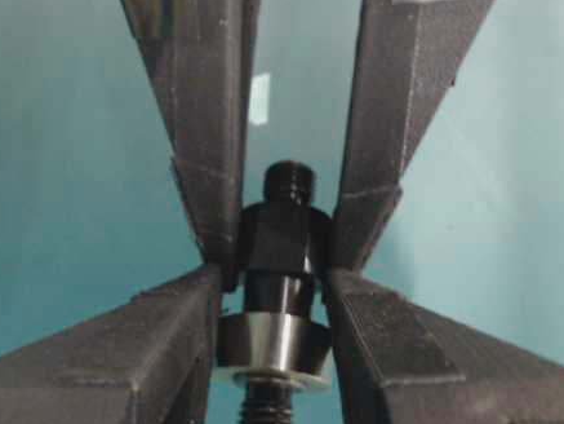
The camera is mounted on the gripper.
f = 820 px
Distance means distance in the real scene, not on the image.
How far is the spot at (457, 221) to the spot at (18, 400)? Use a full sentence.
A straight line from the spot at (457, 221) to the spot at (18, 400) would be 182 mm long.
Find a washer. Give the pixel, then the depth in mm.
(274, 340), 144 mm
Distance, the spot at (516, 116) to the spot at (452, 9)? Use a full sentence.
The distance from the spot at (516, 116) to the spot at (452, 9) is 173 mm.
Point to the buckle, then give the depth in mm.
No buckle in view, so I can't say.
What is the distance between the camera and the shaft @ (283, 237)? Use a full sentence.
The shaft @ (283, 237) sits 153 mm from the camera.
